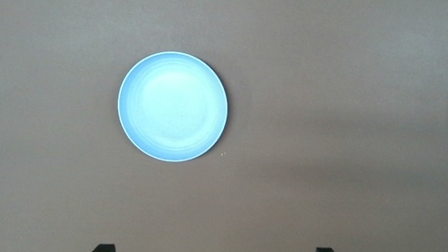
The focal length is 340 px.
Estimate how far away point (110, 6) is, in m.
0.600
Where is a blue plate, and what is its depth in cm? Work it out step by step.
Location: (171, 95)
Edge pixels: (118, 106), (227, 106)
Span in the image = 227 - 118 = 109 px
Physical span ≈ 19.7 cm
Distance from the camera = focal length · physical span / span in the image = 340 · 19.7 / 109 = 61.4 cm
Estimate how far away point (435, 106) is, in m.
0.622
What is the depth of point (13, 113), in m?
0.643
